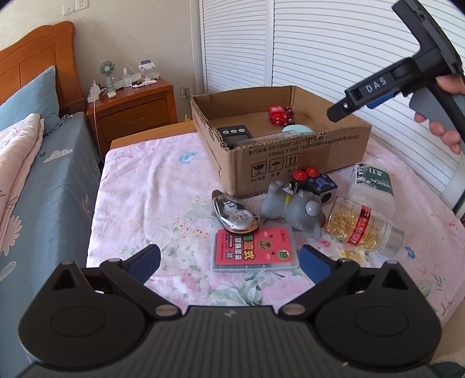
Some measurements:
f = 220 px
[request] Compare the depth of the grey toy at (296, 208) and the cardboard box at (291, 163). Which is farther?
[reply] the cardboard box
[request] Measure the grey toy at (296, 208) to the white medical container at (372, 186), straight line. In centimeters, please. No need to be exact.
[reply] approximately 11 centimeters
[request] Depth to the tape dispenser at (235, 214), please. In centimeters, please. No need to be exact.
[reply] approximately 24 centimeters
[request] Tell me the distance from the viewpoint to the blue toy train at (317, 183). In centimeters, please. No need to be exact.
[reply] approximately 26 centimeters
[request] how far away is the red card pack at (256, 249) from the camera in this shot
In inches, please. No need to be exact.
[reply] approximately 9 inches
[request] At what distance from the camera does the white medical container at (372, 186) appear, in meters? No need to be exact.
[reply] approximately 0.23 meters
